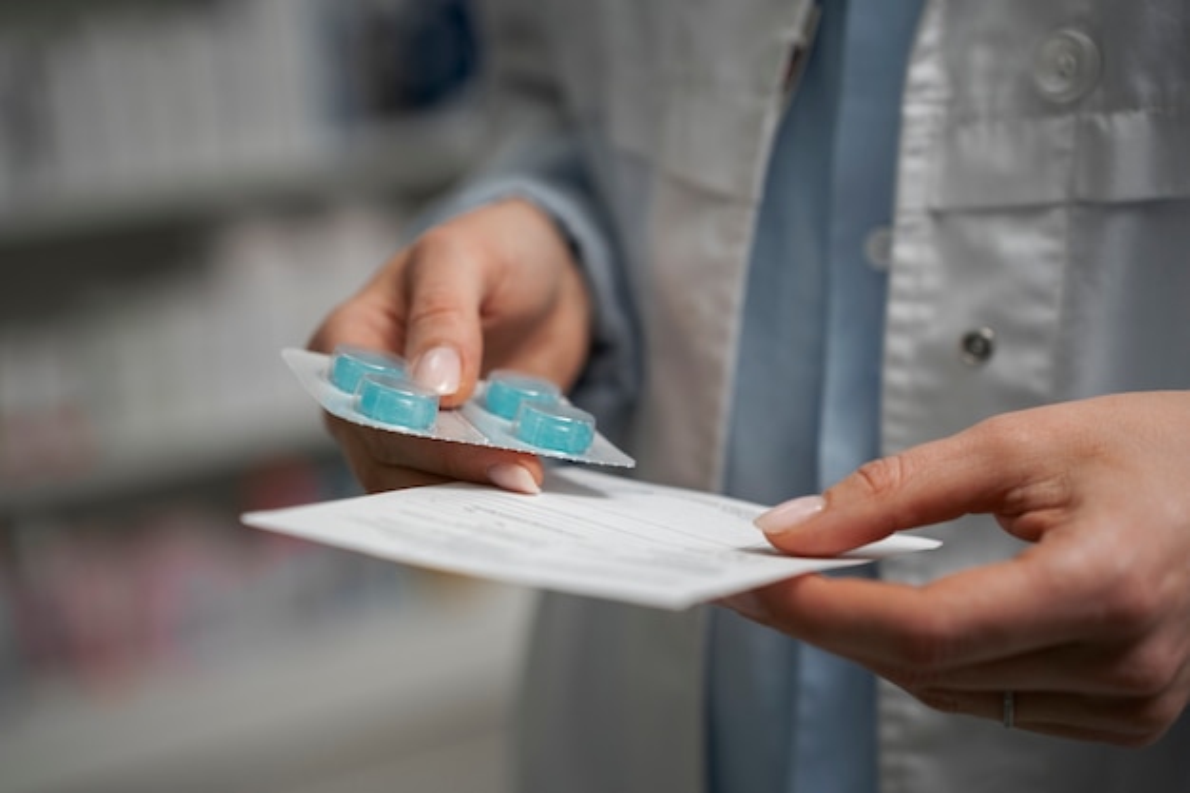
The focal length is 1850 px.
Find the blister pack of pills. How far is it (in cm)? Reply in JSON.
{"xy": [468, 423], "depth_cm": 48.1}
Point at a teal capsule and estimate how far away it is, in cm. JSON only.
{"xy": [396, 402], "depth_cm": 45.6}
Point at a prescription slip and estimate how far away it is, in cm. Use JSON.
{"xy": [569, 535], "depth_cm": 43.0}
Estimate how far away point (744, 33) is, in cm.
56.7
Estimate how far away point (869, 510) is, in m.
0.42
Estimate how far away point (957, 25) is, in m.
0.51
